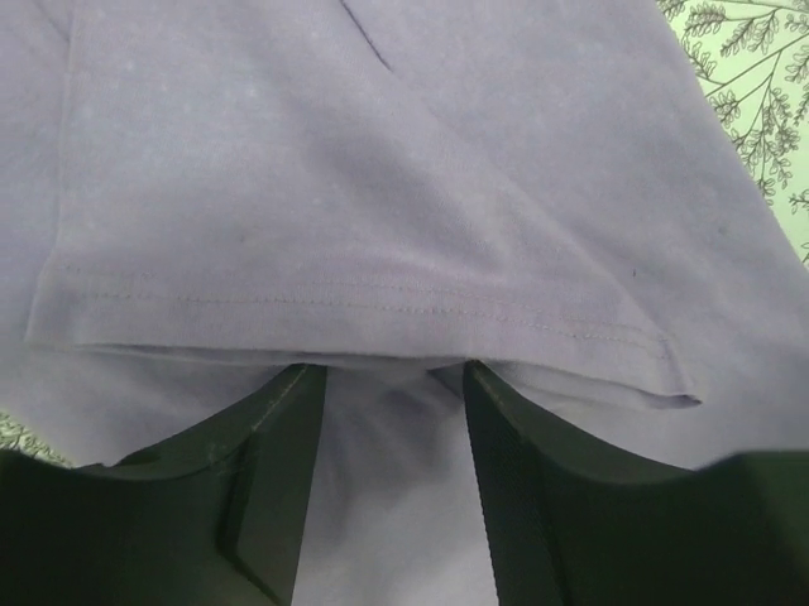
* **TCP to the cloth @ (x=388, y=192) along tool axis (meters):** 0.04
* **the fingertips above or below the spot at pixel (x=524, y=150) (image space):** below
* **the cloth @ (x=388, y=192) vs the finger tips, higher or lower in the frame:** higher
